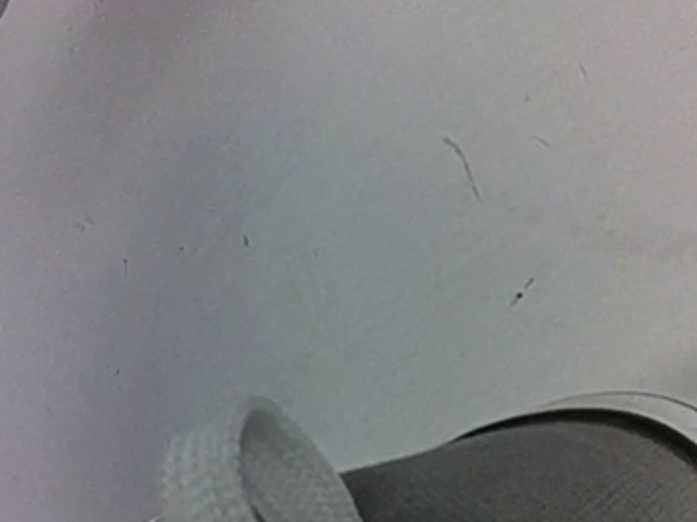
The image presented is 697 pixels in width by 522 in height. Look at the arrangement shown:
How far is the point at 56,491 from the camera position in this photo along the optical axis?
0.28m

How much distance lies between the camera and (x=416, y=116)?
15.1cm

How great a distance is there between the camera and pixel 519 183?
0.13 metres

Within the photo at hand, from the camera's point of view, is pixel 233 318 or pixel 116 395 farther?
pixel 116 395

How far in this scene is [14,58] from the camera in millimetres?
419

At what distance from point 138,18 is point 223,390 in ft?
0.56

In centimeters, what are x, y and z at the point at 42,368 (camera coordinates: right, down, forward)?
(-15.0, 5.0, 30.6)

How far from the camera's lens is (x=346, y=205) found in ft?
0.54

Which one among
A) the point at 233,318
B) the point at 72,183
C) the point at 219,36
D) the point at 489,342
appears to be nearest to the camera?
the point at 489,342

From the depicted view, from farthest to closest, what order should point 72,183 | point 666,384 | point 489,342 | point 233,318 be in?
point 72,183
point 233,318
point 489,342
point 666,384

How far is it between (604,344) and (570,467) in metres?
0.04

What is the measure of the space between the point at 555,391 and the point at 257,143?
0.377 feet

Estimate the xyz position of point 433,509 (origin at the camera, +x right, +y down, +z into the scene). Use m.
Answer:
(0.012, 0.034, 0.087)

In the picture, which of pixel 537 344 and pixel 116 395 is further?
pixel 116 395

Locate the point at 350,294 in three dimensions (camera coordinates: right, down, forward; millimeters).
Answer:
(0, 8, 159)

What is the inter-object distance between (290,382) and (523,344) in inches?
2.68

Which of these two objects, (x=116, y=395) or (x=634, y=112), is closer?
(x=634, y=112)

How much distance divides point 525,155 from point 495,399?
0.05m

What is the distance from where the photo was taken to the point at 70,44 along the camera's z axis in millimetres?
333

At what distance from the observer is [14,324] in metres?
0.34

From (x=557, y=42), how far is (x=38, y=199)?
293 mm

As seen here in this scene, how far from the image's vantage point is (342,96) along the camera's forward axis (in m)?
0.17

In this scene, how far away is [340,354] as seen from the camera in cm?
15.9
